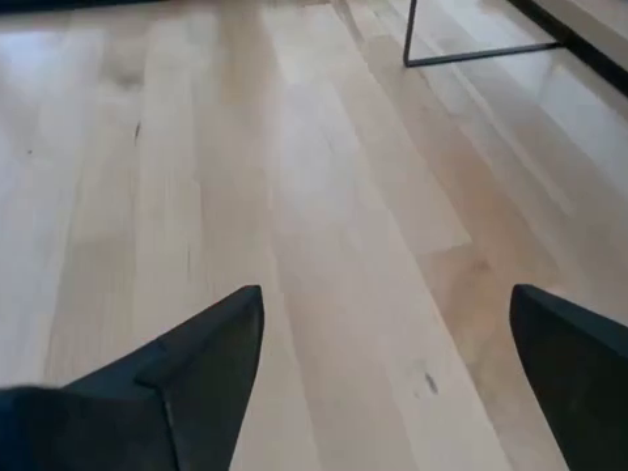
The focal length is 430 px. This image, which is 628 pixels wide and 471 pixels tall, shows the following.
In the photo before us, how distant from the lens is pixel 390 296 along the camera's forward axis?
27.3cm

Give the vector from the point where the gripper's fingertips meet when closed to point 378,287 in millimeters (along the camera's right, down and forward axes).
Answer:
(24, 15, 170)

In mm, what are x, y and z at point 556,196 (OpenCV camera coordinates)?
(194, -31, 324)

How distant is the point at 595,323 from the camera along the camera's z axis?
0.257ft

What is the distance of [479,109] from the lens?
405 millimetres

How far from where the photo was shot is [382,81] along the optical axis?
17.47 inches

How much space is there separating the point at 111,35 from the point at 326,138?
33.7 cm

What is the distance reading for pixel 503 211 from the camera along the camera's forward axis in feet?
1.037

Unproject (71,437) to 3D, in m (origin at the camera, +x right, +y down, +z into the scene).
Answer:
(-0.024, 0.020, 0.043)

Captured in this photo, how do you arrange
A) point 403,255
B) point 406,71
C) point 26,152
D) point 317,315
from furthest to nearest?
point 406,71, point 26,152, point 403,255, point 317,315

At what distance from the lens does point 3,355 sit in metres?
0.262

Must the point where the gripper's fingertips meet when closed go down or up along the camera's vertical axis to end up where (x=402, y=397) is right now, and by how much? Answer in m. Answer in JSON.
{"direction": "down", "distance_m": 0.070}

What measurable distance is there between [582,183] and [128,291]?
354 millimetres

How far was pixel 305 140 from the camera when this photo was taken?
384mm

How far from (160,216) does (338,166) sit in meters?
0.146

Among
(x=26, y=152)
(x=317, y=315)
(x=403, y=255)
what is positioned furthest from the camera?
(x=26, y=152)

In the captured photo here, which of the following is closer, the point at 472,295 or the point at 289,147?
the point at 472,295

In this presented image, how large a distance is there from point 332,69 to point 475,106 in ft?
0.519

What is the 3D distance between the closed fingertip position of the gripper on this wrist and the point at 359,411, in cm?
14.2

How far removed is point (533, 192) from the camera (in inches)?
12.92

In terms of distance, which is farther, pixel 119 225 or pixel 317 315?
pixel 119 225

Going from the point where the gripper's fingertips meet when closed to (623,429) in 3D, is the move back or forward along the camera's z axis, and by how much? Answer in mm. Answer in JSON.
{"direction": "back", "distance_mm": 42}

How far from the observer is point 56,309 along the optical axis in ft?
0.922

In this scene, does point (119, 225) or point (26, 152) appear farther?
point (26, 152)

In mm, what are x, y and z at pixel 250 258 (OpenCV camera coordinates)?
(-43, 16, 299)

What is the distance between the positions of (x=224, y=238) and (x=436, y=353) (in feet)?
0.545
